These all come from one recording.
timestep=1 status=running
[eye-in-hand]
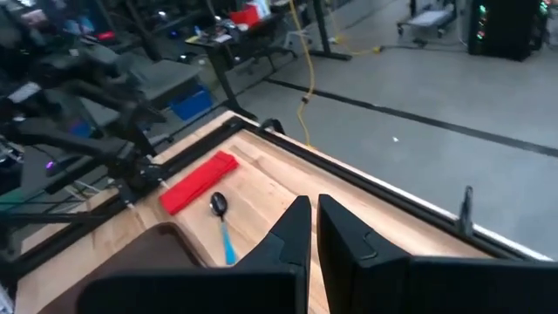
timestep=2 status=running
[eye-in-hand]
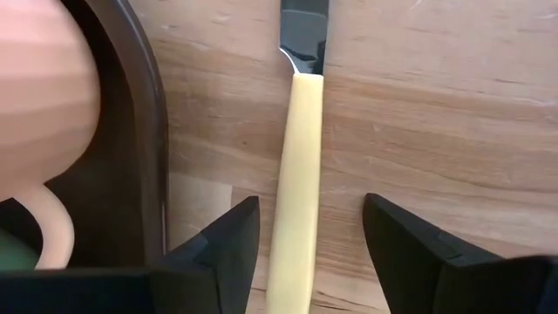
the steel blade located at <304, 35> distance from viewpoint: 0.08 m
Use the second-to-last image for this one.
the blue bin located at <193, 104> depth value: 3.27 m
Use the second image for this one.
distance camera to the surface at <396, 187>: 0.09 m
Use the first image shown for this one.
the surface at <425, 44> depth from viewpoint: 2.97 m
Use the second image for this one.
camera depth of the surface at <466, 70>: 0.08 m
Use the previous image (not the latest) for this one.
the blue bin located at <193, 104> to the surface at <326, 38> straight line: 1.79 m
